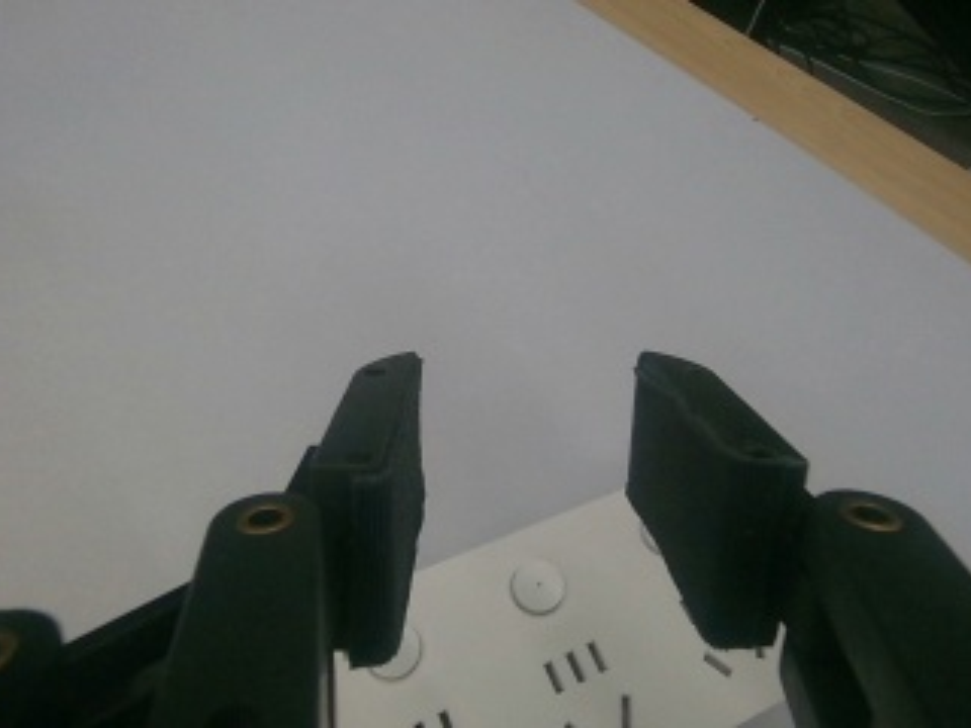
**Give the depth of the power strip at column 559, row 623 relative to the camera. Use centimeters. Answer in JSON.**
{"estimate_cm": 17.5}

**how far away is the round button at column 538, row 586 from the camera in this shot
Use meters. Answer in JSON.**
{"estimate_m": 0.179}

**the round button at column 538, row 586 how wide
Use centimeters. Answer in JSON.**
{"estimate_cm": 1.5}

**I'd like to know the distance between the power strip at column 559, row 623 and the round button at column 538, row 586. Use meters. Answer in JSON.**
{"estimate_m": 0.011}

